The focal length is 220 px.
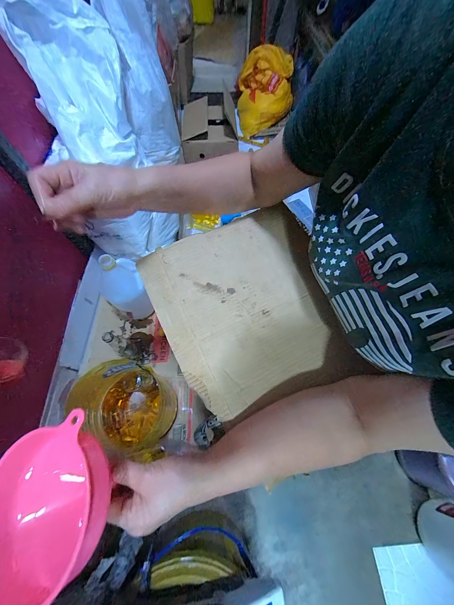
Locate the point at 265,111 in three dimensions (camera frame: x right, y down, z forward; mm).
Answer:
(220, -1096, 1285)

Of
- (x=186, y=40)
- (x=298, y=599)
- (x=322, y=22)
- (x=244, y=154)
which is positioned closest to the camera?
(x=244, y=154)

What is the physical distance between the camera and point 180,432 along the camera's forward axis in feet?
2.261

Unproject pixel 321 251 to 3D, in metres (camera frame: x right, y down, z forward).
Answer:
(0.121, -0.065, 0.288)

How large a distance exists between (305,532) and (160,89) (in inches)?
55.04

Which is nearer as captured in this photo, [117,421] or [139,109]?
[117,421]

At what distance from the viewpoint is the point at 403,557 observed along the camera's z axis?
0.578 m

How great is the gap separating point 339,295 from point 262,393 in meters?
0.171

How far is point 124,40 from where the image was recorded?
0.634m

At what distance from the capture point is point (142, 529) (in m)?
0.231

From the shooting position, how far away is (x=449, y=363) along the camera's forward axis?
175mm

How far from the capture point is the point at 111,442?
2.039 feet

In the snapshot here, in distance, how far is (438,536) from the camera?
1.867 ft

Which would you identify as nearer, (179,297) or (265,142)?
(179,297)

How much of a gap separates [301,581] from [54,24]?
5.028ft

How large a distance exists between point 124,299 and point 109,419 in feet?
1.174

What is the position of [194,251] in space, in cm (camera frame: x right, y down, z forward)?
(-5.7, -9.0, 39.1)

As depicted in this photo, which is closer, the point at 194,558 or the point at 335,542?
the point at 194,558

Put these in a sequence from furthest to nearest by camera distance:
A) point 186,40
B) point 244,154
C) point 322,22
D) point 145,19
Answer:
point 186,40
point 322,22
point 145,19
point 244,154

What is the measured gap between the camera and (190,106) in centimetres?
109.9

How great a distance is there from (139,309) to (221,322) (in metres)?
0.499

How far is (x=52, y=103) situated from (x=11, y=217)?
30.3cm

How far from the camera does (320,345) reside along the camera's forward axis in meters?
0.357
